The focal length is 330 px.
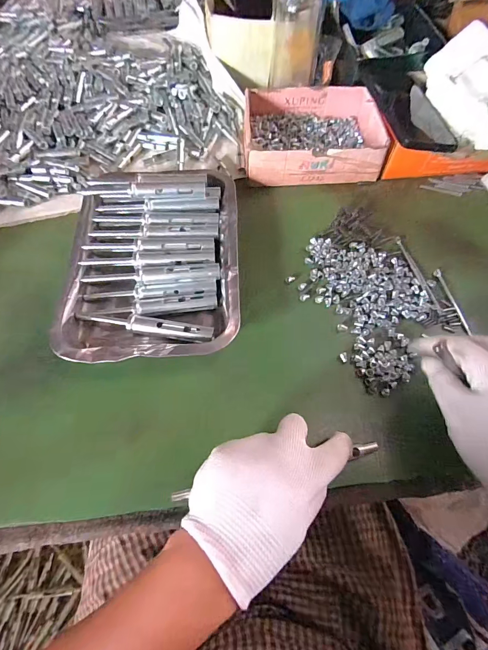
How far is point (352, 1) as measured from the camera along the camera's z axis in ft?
1.556

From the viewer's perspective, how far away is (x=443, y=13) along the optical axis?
488 mm

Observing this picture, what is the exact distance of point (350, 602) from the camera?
1.111 ft

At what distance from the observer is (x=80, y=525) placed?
283 mm

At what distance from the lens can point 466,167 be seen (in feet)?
1.377

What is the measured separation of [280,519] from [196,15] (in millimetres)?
721

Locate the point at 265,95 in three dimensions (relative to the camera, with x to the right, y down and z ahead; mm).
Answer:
(30, -314, 453)

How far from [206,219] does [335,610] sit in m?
0.442

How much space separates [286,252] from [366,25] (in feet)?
1.232

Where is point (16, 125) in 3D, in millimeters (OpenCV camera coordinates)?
(-331, -290, 482)

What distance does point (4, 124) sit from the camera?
0.487 metres

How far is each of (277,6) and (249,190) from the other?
0.211 m

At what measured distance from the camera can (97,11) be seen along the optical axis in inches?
24.70

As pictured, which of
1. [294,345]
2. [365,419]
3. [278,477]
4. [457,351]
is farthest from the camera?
[294,345]

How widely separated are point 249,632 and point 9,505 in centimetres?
25.2

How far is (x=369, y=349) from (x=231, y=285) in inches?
6.15

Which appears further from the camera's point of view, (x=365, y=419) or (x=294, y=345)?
(x=294, y=345)

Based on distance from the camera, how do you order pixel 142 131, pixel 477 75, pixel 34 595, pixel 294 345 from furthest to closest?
pixel 34 595 → pixel 142 131 → pixel 477 75 → pixel 294 345

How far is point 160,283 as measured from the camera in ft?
1.162

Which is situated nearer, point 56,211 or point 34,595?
point 56,211

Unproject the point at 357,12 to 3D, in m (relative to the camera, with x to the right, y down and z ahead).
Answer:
(0.160, -0.442, 0.468)

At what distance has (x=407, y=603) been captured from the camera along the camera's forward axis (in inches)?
14.02
